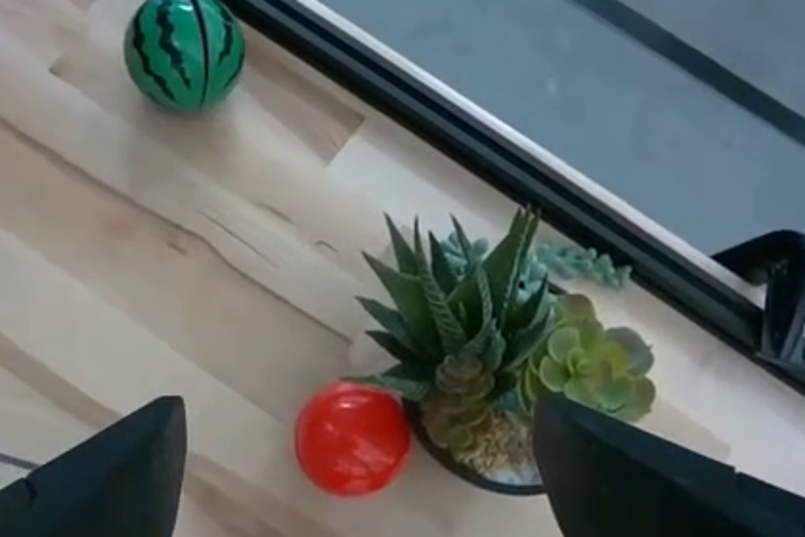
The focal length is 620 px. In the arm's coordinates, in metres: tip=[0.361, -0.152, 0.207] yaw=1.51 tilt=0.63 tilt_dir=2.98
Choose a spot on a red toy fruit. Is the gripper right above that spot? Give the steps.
Red toy fruit: at (352, 427)
Going straight down, the gripper lands at: (312, 464)
Offset right in the image ≈ 0.018 m
Offset up in the image ≈ 0.016 m
Image right, in the arm's axes = (cos(yaw), sin(yaw)) = (cos(1.51), sin(1.51)) = (0.061, 0.998)
Image up, in the arm's axes = (-sin(yaw), cos(yaw)) = (-0.998, 0.061)
Move = offset right × image right + offset up × image up = 0.018 × (0.061, 0.998) + 0.016 × (-0.998, 0.061) = (-0.015, 0.019) m
Target = tip + move = (0.361, -0.152) + (-0.015, 0.019) = (0.346, -0.133) m
Distance to move = √((-0.015)² + 0.019²) = 0.024 m
Lined up (within 0.02 m)? 0.024 ≥ 0.02, so no
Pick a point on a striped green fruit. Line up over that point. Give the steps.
Striped green fruit: at (182, 31)
Going straight down, the gripper lands at: (312, 464)
Offset right in the image ≈ -0.068 m
Offset up in the image ≈ 0.205 m
Image right, in the arm's axes = (cos(yaw), sin(yaw)) = (cos(1.51), sin(1.51)) = (0.061, 0.998)
Image up, in the arm's axes = (-sin(yaw), cos(yaw)) = (-0.998, 0.061)
Move = offset right × image right + offset up × image up = -0.068 × (0.061, 0.998) + 0.205 × (-0.998, 0.061) = (-0.209, -0.055) m
Target = tip + move = (0.361, -0.152) + (-0.209, -0.055) = (0.152, -0.207) m
Distance to move = √((-0.209)² + (-0.055)²) = 0.216 m
Lined up before moving (within 0.02 m)? 0.216 ≥ 0.02, so no
